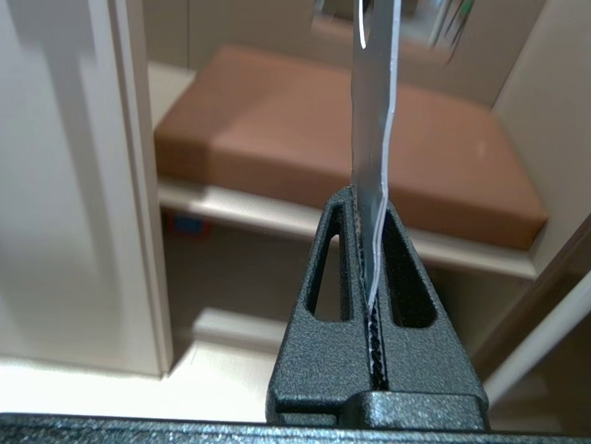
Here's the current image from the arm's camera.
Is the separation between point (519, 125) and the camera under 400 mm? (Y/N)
N
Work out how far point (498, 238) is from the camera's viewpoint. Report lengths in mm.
About 680 mm.
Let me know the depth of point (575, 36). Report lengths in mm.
Roughly 684 mm.
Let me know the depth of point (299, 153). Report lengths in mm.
I'd say 652 mm.
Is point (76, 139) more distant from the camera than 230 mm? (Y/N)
Y
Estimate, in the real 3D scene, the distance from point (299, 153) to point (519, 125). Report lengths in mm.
Roughly 515 mm.
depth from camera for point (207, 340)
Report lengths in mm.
The camera is 908 mm from point (207, 340).
